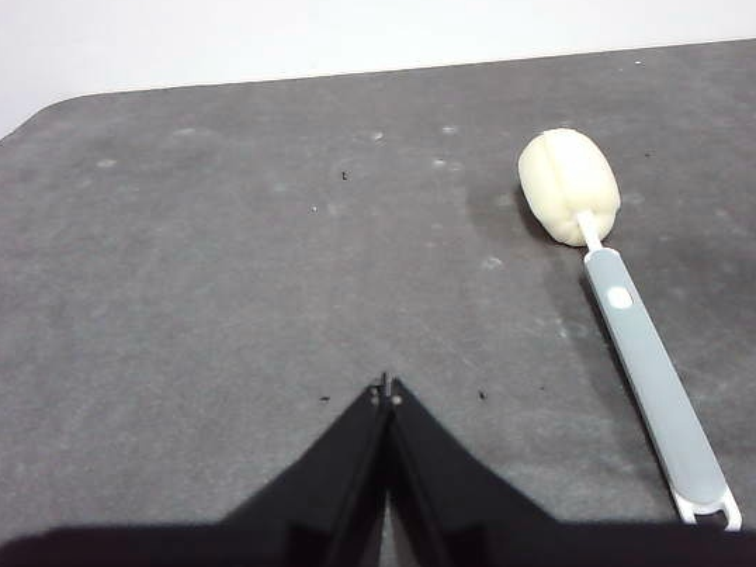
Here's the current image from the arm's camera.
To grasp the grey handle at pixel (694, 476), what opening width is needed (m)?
0.02
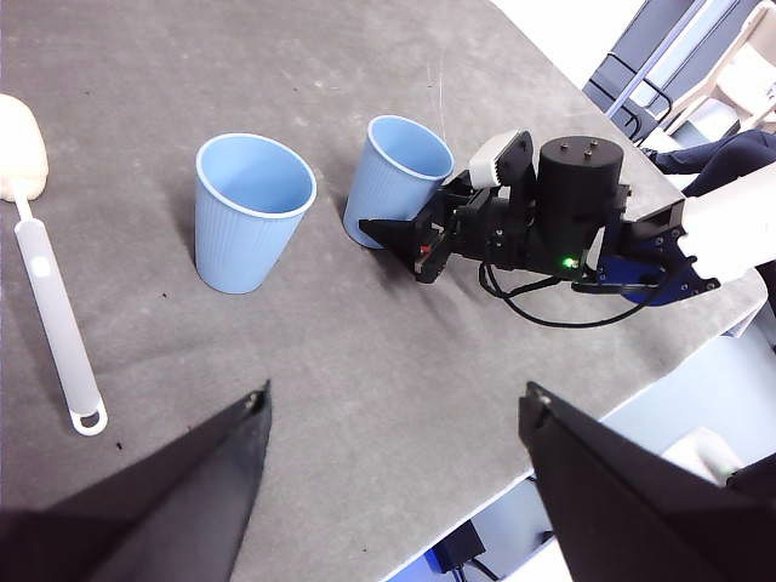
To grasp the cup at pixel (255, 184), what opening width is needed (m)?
0.08
